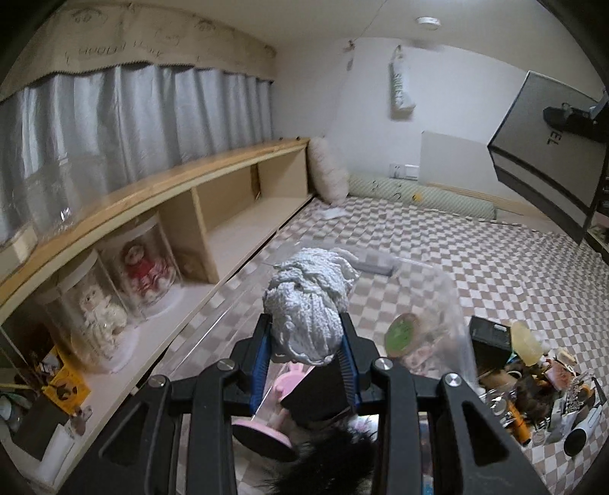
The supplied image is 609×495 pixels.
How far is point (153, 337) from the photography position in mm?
397

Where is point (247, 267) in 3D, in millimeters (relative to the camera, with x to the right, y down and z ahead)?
(-151, 19, 640)

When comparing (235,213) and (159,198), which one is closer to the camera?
(159,198)

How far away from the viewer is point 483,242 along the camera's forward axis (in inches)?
29.95

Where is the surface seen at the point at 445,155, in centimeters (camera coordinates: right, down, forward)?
(78.0, -57.2, 100.5)

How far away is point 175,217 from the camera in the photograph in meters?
0.461

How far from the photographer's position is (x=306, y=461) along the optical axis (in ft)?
0.606

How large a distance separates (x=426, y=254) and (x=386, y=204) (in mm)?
453

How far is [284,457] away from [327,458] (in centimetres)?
6.4

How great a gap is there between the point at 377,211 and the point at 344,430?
3.147 feet

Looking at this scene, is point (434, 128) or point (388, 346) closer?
point (388, 346)

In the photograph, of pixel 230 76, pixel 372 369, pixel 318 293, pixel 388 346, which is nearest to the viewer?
pixel 372 369

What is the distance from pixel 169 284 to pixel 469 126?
1.488m

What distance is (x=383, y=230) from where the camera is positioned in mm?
859

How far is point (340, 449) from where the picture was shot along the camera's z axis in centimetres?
18.9

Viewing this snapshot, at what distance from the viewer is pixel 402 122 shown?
100.4 cm

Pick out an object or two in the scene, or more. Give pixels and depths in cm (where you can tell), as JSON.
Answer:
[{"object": "clear container", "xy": [453, 304]}, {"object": "wooden shelf", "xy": [212, 197], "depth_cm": 81.9}, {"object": "pink toy", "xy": [287, 382], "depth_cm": 33.0}, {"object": "brown-and-white checked sheet", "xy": [475, 251], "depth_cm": 71.3}, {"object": "round green-topped lid", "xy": [400, 334]}]

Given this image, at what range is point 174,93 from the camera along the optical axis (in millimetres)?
567
